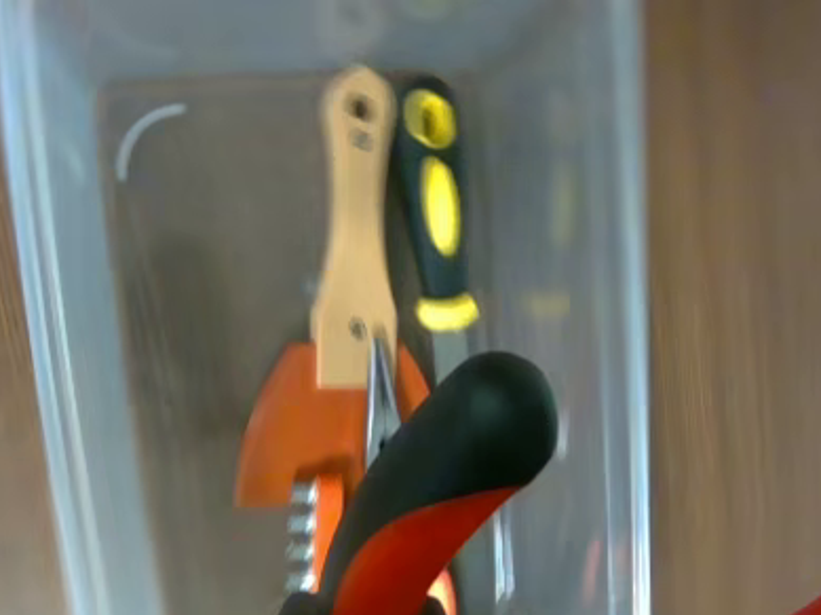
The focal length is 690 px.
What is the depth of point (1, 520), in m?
0.276
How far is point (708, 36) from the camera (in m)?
0.335
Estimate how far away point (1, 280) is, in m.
0.267
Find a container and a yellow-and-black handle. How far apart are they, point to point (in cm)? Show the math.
Container: at (159, 94), depth ~ 27.5 cm
Yellow-and-black handle: at (431, 168), depth ~ 27.9 cm
Gap in the image plane ~ 11.4 cm
Depth gap = 27.9 - 27.5 = 0.4 cm
Straight-line distance = sqrt(gap in the image plane**2 + depth gap**2) = sqrt(11.4**2 + 0.4**2) = 11.4 cm
